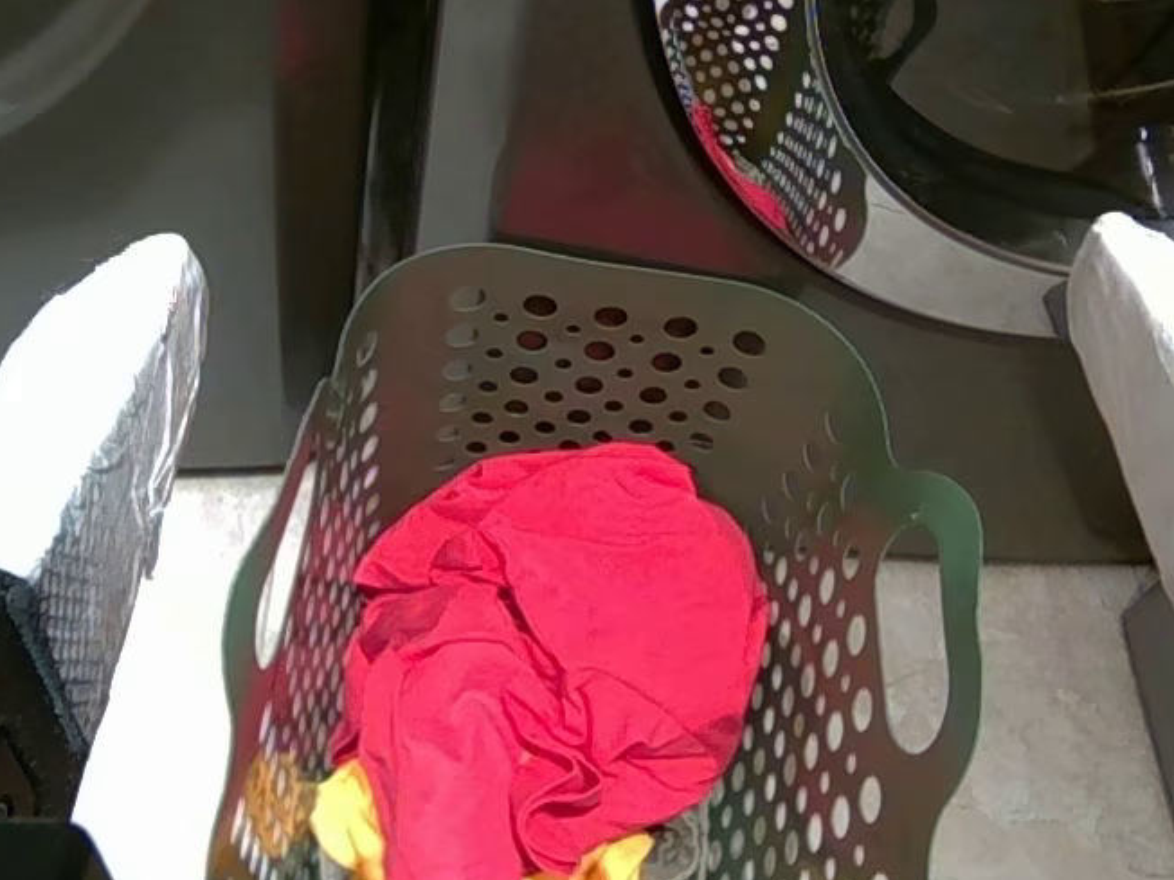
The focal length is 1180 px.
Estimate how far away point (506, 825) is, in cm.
59.5
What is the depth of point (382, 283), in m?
0.583
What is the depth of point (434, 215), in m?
0.634
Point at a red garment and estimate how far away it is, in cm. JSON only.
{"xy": [560, 636], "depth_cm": 63.2}
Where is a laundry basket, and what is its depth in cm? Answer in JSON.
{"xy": [512, 348], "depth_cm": 66.2}
